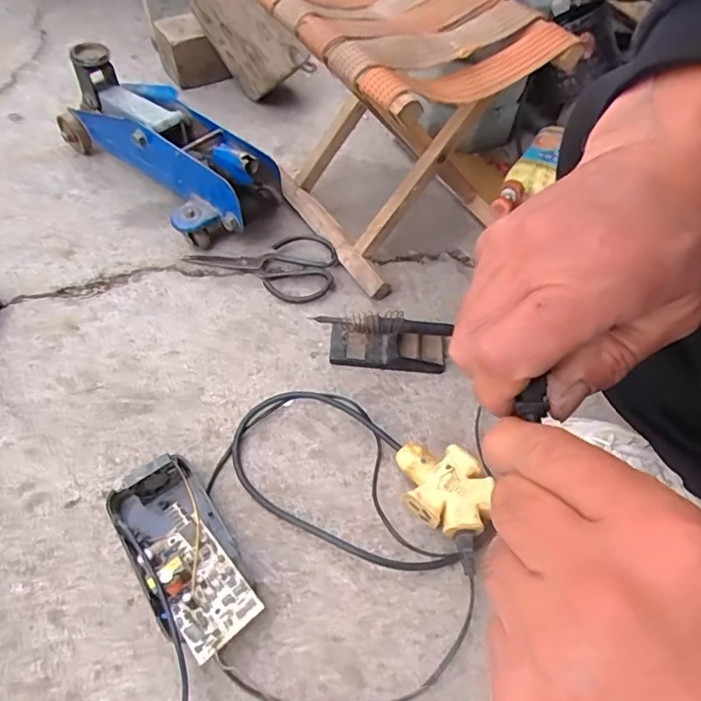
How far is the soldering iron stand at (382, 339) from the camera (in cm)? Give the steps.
Opposite edges: (311, 319), (452, 332)
Actual size ≈ 18.1 cm
Apparent size = √((452 − 311)² + (332 − 319)²) = 142 px
Focal length ≈ 530 px
Depth = focal length × actual size ÷ apparent size = 530 × 18.1 ÷ 142 = 67.6 cm
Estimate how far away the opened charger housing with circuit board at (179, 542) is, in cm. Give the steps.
Opposite edges: (140, 466), (223, 647)
Actual size ≈ 19.5 cm
Apparent size = √((223 − 140)² + (647 − 466)²) = 199 px
Depth = focal length × actual size ÷ apparent size = 530 × 19.5 ÷ 199 = 51.9 cm
